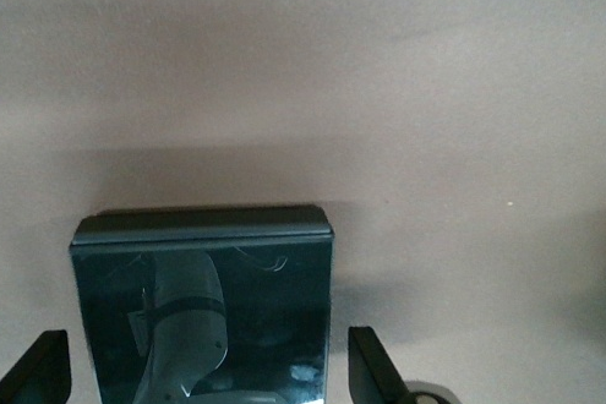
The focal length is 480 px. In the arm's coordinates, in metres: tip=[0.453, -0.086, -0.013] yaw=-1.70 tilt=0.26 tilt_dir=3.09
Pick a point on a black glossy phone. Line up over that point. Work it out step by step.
Black glossy phone: at (202, 328)
Going straight down, the gripper lands at: (209, 337)
Gap right in the picture: about 0.000 m
Gap up in the picture: about 0.022 m
Picture right, in the arm's axes = (cos(yaw), sin(yaw)) = (cos(-1.70), sin(-1.70)) = (-0.129, -0.992)
Picture up, in the arm's axes = (-sin(yaw), cos(yaw)) = (0.992, -0.129)
Move = gap right * picture right + gap up * picture up = 0.000 * (-0.129, -0.992) + 0.022 * (0.992, -0.129) = (0.022, -0.003) m
Goal = tip + move = (0.453, -0.086) + (0.022, -0.003) = (0.475, -0.089) m
Length of the move = sqrt(0.022^2 + (-0.003)^2) = 0.022 m
Already lined up (within 0.02 m)? 0.022 >= 0.02, so no
